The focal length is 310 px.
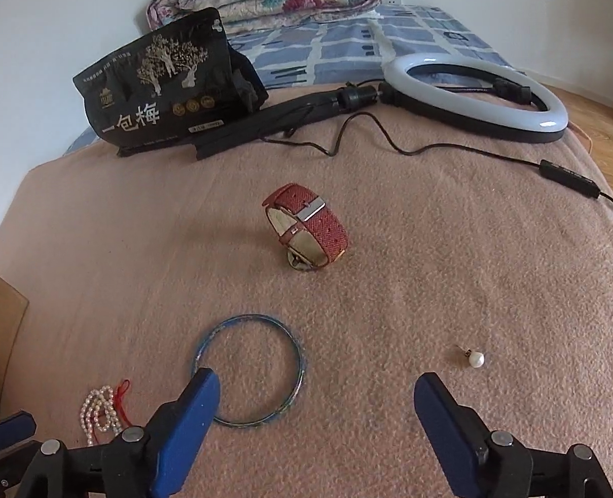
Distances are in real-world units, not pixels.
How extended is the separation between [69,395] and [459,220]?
33.3 centimetres

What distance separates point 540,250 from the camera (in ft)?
0.60

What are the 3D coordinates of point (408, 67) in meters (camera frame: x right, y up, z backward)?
(0.139, 0.260, -0.370)

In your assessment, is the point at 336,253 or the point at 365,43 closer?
the point at 336,253

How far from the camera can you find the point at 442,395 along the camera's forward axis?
0.271 feet

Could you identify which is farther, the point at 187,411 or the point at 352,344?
the point at 352,344

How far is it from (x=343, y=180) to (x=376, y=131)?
0.271 ft

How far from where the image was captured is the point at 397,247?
206 mm

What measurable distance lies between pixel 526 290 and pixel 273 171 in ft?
0.75

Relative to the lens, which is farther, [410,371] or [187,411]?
[410,371]

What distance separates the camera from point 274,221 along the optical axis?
0.21m

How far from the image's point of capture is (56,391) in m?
0.18

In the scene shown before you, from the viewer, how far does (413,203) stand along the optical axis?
229mm

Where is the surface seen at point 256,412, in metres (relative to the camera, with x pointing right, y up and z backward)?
(-0.028, -0.089, -0.153)

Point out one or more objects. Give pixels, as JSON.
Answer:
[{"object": "ring light", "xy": [478, 93]}, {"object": "necklace", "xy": [101, 413]}, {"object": "watch", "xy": [305, 230]}]

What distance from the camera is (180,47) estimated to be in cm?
26.2

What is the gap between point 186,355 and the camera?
0.597ft

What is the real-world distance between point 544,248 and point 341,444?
195mm
